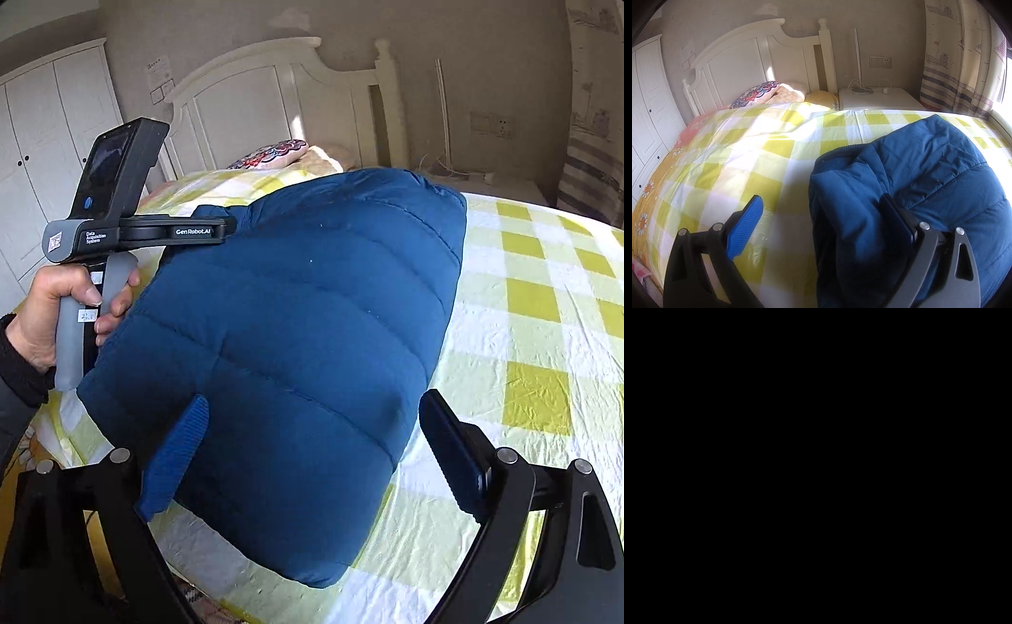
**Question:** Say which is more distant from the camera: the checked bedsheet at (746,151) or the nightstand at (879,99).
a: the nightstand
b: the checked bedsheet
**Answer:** a

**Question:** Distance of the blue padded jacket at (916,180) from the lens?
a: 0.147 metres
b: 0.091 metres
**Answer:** a

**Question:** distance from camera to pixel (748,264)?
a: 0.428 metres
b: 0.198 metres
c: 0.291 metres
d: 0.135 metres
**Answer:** d

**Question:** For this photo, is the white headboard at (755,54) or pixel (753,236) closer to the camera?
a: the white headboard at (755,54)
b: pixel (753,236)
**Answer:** b

